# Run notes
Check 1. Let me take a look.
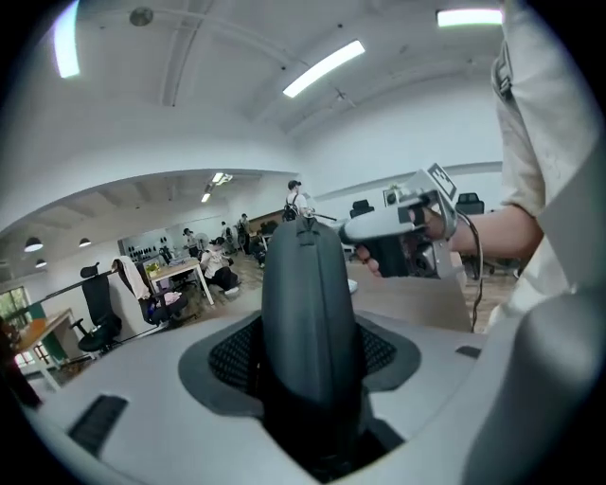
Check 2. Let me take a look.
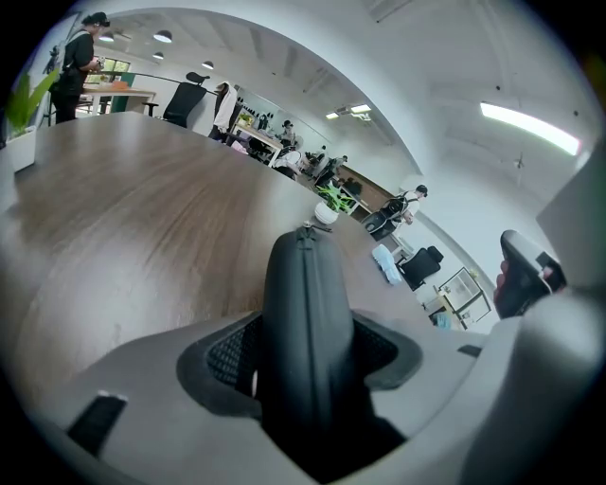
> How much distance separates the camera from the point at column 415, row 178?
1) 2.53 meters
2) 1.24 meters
1
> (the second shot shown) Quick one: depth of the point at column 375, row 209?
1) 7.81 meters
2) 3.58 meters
2
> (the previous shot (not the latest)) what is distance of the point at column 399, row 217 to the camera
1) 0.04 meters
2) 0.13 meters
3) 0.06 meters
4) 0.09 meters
2
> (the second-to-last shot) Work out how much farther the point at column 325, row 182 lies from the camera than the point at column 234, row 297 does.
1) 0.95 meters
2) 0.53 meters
1
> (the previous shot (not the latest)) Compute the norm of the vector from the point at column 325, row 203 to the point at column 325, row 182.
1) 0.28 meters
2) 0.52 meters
2
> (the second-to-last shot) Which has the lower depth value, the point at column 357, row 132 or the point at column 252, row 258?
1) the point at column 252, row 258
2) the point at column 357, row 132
2
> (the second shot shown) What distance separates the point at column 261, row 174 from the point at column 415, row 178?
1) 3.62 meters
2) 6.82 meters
1
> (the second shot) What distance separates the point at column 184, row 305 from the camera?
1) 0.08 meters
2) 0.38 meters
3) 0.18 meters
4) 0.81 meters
1
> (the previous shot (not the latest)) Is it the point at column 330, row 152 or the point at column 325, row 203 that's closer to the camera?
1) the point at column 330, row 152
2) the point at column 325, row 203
1
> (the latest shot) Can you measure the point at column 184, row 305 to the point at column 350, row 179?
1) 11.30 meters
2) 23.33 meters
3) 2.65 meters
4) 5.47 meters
4
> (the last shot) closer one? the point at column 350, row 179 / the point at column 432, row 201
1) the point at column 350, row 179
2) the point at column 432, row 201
2
